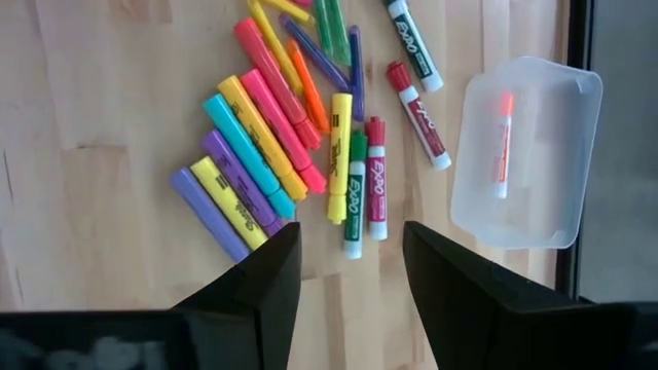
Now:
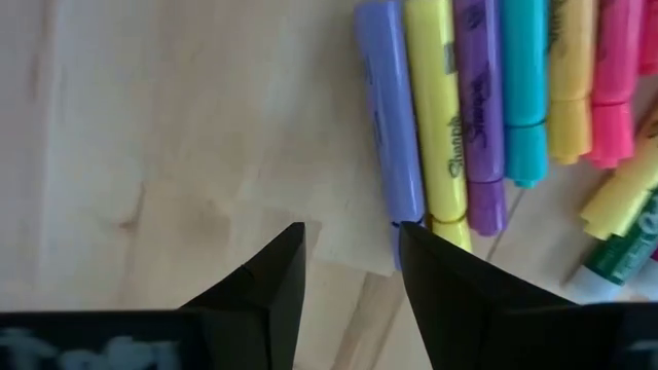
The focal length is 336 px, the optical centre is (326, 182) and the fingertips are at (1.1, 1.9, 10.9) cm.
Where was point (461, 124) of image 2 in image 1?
[243, 205]
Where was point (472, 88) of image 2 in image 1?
[239, 189]
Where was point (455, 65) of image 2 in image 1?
[227, 183]
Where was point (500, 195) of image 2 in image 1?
[280, 227]
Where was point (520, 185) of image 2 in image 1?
[288, 218]
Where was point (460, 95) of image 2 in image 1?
[236, 194]
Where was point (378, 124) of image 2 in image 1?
[205, 223]
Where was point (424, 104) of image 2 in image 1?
[221, 205]
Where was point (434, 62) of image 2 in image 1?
[215, 185]
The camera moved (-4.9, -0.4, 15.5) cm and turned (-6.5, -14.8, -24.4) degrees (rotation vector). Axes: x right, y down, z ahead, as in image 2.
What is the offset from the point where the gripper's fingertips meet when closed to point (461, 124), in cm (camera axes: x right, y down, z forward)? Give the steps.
Match in image 1: (243, 205)
Lens distortion: small
With the camera's turn undone = (243, 205) rotated by (6.5, 14.8, 24.4) degrees = (335, 150)
Disparity in x = 335 - 461 = -126 px
Pixels from centre = 335 - 326 = 9 px
Depth = (focal length * move right - pixels from centre * move ahead) / disparity = (336 * (-4.9) - 9 * 15.5) / (-126) = (-1646.4 - 139.5) / (-126) = -1785.9 / (-126) = 14.2 cm
Right of the camera = (x - centre x) * depth / focal length = (461 - 326) * 14.2 / 336 = 5.7 cm
Down from the camera = (y - centre y) * depth / focal length = (124 - 182) * 14.2 / 336 = -2.5 cm
Offset = (right, down, depth) - fingertips = (5.7, -2.5, 14.2) - (1.1, 1.9, 10.9) = (4.6, -4.4, 3.3) cm
Between the fingers? no
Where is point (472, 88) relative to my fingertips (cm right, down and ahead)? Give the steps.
Match in image 1: (239, 189)
Lens distortion: small
With the camera's turn undone = (239, 189) rotated by (6.5, 14.8, 24.4) degrees = (338, 134)
Disparity in x = 338 - 472 = -134 px
Pixels from centre = 338 - 326 = 12 px
Depth = (focal length * move right - pixels from centre * move ahead) / disparity = (336 * (-4.9) - 12 * 15.5) / (-134) = (-1646.4 - 186) / (-134) = -1832.4 / (-134) = 13.7 cm
Right of the camera = (x - centre x) * depth / focal length = (472 - 326) * 13.7 / 336 = 6.0 cm
Down from the camera = (y - centre y) * depth / focal length = (88 - 182) * 13.7 / 336 = -3.8 cm
Offset = (right, down, depth) - fingertips = (6.0, -3.8, 13.7) - (1.1, 1.9, 10.9) = (4.9, -5.7, 2.8) cm
Between the fingers? no
